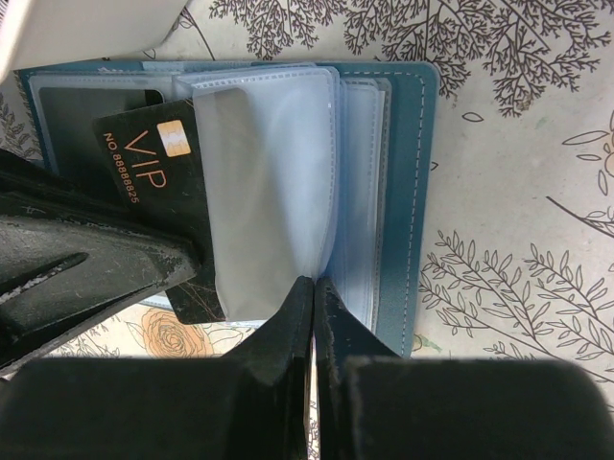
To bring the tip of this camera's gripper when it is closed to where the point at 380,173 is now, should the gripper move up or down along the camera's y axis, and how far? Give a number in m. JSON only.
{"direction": "up", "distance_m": 0.038}

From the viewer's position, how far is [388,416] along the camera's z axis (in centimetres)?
3.1

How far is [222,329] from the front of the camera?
7.33 inches

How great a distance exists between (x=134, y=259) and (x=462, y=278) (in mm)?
112

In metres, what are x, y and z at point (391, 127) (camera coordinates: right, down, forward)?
(0.026, -0.031, 0.125)

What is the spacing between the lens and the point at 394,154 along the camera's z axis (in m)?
0.128

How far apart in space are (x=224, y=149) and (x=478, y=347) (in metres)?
0.110

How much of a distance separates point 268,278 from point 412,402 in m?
0.124

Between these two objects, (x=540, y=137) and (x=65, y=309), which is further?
(x=65, y=309)

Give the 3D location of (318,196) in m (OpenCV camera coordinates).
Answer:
(0.004, -0.011, 0.133)

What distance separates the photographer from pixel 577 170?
11.3 cm

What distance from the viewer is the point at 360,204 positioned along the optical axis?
0.445 feet

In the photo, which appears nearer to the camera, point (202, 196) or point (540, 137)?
point (540, 137)

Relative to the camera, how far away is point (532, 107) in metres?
0.112

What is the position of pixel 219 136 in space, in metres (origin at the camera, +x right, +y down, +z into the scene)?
(-0.028, -0.030, 0.134)

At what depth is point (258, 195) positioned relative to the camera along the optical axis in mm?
141

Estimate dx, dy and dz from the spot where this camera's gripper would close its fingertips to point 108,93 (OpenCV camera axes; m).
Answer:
(-0.074, -0.069, 0.002)

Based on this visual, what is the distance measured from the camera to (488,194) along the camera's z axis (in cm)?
12.4

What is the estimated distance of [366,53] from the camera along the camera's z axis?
0.123m

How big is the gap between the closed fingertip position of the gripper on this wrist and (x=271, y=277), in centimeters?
1.6

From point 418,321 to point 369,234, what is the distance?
0.038 meters

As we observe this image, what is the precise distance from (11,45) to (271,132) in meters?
0.067

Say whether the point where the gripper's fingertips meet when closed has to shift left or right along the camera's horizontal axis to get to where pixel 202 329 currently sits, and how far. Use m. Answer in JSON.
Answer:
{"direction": "left", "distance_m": 0.050}

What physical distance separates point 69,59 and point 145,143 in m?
0.032
